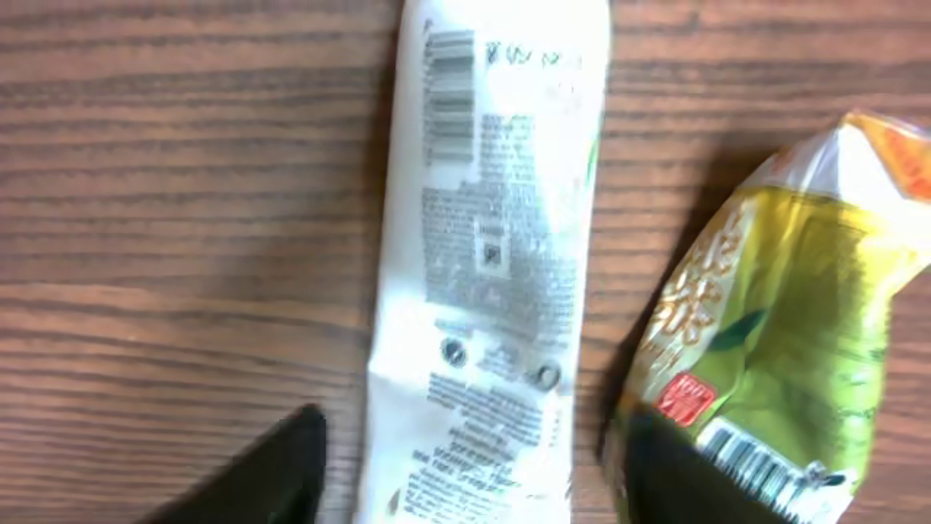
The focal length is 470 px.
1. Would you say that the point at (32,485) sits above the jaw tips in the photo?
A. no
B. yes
A.
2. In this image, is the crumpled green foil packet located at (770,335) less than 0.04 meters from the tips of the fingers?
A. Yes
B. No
B.
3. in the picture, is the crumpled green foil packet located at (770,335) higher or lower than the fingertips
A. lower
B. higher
B.
